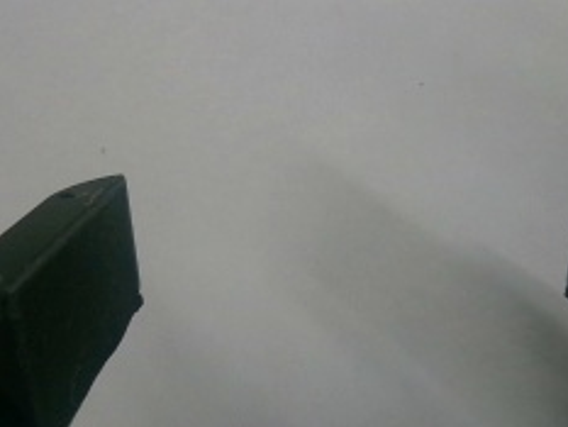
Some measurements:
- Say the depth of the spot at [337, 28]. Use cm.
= 17.7
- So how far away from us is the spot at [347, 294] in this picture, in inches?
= 5.3
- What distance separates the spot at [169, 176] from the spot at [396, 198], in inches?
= 3.0
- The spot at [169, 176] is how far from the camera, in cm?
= 17.4
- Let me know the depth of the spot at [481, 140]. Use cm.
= 14.0
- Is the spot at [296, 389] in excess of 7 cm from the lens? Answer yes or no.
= Yes.
